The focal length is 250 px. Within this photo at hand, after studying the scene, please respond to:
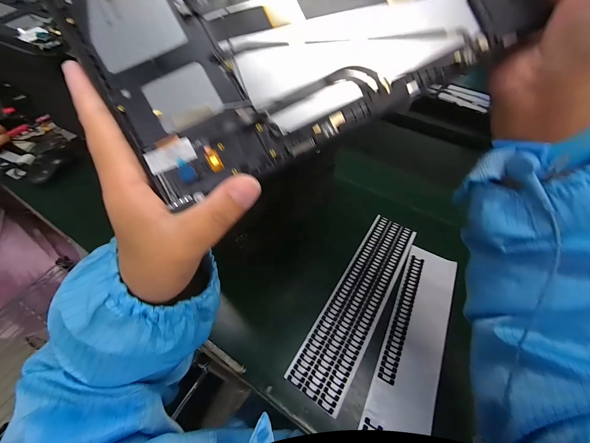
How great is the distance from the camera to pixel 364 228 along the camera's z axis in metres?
0.44

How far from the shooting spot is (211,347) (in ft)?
1.05

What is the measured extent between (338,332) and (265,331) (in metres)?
0.10

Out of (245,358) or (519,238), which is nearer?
(519,238)

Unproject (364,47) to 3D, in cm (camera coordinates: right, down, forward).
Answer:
(3.7, -9.4, 13.6)

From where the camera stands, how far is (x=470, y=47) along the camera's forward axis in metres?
0.14

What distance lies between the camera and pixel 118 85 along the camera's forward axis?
0.403ft

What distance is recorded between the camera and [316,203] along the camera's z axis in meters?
0.43

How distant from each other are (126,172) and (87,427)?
0.17m

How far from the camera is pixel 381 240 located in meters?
0.43

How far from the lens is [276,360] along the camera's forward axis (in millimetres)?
312

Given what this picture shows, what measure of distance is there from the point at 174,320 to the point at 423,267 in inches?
14.42

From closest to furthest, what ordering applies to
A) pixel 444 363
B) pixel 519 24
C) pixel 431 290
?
pixel 519 24
pixel 444 363
pixel 431 290

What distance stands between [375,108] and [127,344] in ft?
0.64

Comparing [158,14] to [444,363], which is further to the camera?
[444,363]

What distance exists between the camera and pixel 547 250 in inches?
6.10

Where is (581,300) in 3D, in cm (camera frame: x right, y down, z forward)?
(17.8, 4.9, 15.7)

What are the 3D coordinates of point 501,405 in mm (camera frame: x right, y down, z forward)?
(147, 131, 180)

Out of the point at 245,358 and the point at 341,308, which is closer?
the point at 245,358

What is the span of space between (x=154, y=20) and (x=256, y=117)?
0.227 ft

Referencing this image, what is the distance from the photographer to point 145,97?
0.12 m

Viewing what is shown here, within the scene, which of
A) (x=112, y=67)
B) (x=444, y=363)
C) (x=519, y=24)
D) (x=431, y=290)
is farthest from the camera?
(x=431, y=290)

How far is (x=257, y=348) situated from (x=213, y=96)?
294 millimetres
